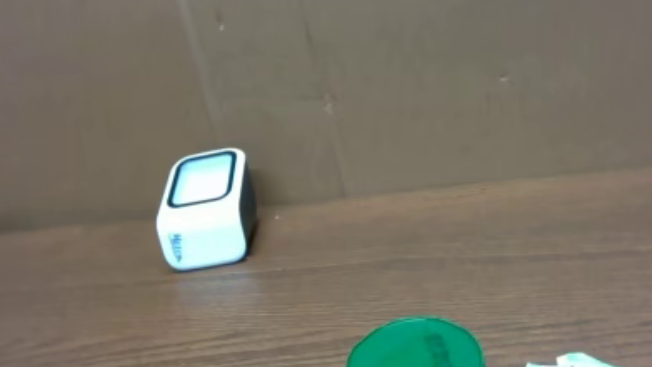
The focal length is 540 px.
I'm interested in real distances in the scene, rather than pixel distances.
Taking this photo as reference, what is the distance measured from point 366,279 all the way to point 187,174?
0.25m

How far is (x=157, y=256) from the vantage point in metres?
0.62

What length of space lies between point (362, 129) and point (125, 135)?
317 mm

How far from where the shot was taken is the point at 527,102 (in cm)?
56.4

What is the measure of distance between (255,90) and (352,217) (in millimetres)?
188

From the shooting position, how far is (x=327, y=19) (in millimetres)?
583

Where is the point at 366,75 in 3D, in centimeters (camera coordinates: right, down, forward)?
(4.4, -11.7, 59.8)

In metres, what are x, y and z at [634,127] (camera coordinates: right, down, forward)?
(0.314, -0.057, 0.545)

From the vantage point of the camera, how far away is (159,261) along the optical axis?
1.989ft

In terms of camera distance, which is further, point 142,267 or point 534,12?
point 142,267

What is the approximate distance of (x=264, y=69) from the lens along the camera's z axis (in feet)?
2.05

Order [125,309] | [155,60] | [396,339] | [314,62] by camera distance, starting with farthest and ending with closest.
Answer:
[155,60] > [314,62] > [125,309] > [396,339]

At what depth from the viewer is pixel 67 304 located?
0.56 m

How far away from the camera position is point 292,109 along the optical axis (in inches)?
25.08

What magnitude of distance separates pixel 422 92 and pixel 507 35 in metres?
0.10

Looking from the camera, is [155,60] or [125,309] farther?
[155,60]

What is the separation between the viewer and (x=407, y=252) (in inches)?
19.76

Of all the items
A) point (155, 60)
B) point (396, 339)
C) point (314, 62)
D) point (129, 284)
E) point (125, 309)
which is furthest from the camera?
point (155, 60)

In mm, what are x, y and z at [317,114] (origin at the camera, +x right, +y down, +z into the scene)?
(-9, -79, 632)

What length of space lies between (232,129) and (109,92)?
0.17m

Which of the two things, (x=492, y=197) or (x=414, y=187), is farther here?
(x=414, y=187)

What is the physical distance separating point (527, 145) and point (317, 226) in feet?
0.80

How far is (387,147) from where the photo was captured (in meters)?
0.63
